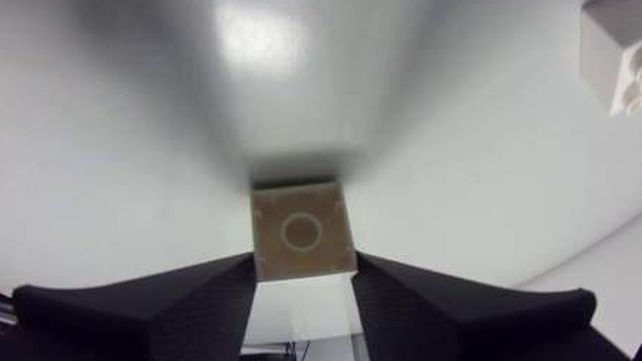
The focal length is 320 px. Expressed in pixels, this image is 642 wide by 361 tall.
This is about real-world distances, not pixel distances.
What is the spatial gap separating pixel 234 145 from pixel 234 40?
3.5cm

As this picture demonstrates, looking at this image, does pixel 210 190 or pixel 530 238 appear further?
pixel 530 238

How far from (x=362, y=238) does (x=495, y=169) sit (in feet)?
0.249

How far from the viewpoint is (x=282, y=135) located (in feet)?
0.291

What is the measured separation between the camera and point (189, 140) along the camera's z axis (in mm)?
84

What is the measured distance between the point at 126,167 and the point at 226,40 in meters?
0.056

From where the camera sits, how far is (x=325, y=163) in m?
0.101

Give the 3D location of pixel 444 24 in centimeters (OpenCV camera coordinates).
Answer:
(2.8, -3.5, 6.3)

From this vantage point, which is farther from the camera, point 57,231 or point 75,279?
point 75,279

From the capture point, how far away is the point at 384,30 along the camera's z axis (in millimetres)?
64

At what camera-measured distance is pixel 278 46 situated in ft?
0.209

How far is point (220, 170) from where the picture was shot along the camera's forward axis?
9.8cm

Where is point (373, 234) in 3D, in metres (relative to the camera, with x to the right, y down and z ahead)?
(0.027, 0.028, 0.163)

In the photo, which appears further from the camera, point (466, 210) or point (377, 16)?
point (466, 210)

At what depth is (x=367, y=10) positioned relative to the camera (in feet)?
0.194

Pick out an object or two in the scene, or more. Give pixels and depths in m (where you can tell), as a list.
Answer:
- white brick (634,47)
- tan brick (303,228): 0.097 m

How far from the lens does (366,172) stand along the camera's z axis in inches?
4.39

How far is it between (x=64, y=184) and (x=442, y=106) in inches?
5.10
